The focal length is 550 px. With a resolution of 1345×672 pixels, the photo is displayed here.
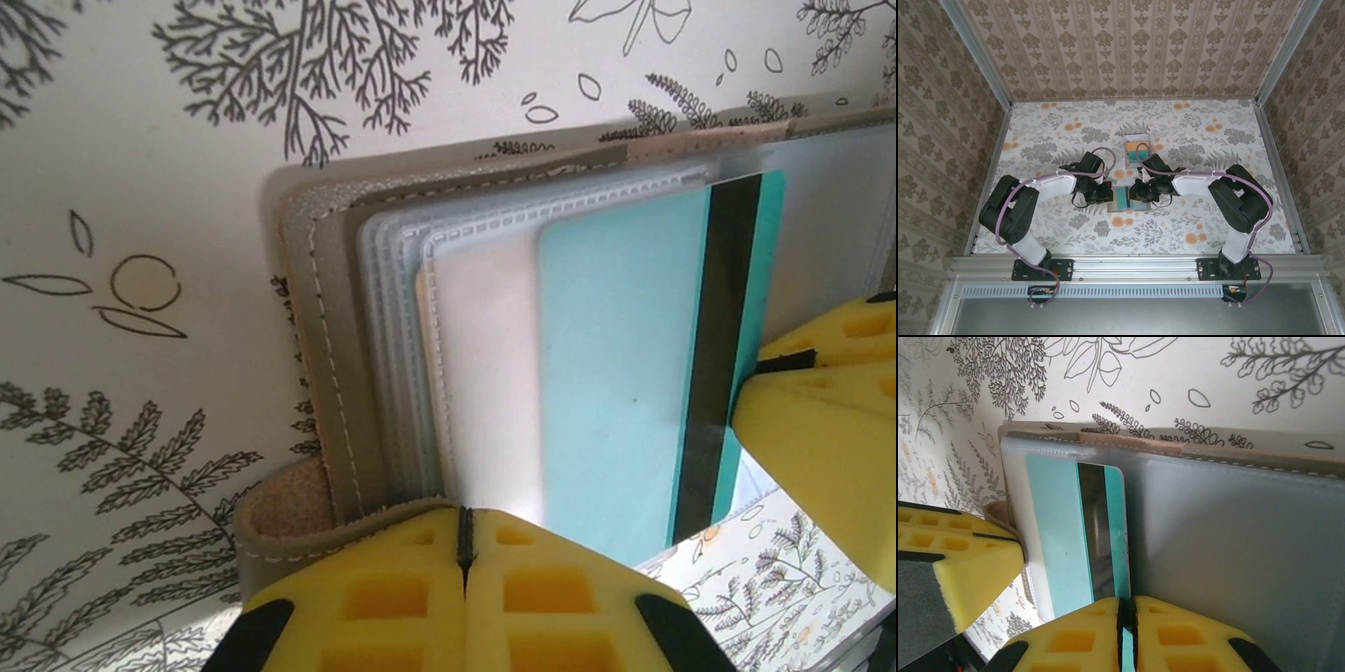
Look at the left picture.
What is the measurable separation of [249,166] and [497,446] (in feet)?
0.182

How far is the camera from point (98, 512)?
7.3cm

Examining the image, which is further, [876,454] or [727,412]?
[727,412]

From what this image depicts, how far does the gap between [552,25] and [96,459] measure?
0.088m

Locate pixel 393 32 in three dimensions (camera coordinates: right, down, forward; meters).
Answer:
(-0.008, -0.040, 0.070)

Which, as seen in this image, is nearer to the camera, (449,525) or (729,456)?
(449,525)

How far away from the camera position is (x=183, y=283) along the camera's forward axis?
0.224ft

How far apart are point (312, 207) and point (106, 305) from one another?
0.090ft

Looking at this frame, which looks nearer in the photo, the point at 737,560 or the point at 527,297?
the point at 527,297

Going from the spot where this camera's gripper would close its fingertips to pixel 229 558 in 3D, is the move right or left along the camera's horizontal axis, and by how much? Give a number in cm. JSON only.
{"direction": "left", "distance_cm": 3.7}

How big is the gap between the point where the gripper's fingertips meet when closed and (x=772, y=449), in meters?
0.065

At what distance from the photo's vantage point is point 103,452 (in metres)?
0.071

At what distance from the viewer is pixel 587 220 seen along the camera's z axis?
83 mm

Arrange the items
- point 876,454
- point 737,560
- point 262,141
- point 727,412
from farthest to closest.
point 737,560 > point 727,412 > point 876,454 > point 262,141

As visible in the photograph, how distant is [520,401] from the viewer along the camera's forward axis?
89 millimetres

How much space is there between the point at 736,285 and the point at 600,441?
4.1cm

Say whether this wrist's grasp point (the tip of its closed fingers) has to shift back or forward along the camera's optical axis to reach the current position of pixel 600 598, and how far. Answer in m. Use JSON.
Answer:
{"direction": "back", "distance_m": 0.030}

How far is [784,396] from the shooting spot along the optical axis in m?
0.105

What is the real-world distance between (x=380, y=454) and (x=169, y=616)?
0.041 meters

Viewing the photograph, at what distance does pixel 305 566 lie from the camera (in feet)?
0.233

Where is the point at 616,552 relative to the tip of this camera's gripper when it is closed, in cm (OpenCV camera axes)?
(3.4, 1.3, 2.4)

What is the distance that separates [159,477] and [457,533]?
43 mm

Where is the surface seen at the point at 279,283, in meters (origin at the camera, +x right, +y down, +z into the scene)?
(-0.024, -0.007, 0.074)

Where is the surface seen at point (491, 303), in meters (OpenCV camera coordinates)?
(0.006, -0.005, 0.080)

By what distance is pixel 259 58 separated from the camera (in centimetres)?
6.4

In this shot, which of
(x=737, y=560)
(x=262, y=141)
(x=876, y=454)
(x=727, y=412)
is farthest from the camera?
(x=737, y=560)

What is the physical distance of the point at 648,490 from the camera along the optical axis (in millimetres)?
115
